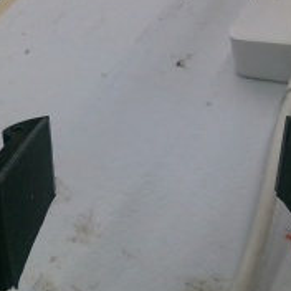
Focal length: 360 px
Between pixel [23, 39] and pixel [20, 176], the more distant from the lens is pixel [23, 39].
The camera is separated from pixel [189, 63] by 23.9 cm.
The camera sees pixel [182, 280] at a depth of 16.2 cm.
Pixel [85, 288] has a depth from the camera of 17.4 cm.
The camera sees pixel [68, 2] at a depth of 34.5 cm.
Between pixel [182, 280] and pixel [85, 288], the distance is 4.8 cm.
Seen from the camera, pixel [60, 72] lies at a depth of 28.3 cm.
